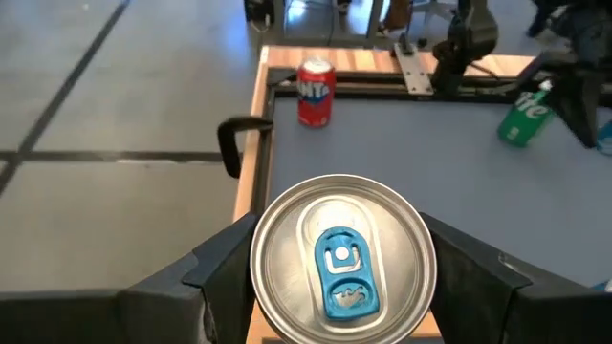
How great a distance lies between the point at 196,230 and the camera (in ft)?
4.35

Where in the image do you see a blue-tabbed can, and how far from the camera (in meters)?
(341,257), 0.083 meters

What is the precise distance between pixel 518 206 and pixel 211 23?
102.23 inches

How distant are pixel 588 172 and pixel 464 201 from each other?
276mm

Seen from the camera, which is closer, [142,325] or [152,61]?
[142,325]

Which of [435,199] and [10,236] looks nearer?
[435,199]

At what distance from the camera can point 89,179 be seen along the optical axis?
1.46 m

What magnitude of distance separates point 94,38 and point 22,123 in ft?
3.08

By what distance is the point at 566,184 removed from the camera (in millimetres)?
555

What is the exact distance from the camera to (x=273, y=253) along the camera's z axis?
0.09 m

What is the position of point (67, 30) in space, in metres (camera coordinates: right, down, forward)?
(-1.830, -1.101, 2.313)

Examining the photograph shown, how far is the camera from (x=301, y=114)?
58.6cm

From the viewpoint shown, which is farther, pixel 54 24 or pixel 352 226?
pixel 54 24

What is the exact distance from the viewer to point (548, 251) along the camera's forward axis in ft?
1.55

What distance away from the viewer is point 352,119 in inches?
24.69

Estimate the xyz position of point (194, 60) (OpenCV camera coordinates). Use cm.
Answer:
(-79.5, -79.7, 213.6)

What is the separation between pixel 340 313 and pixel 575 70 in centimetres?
53.9

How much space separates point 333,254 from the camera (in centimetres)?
8.5
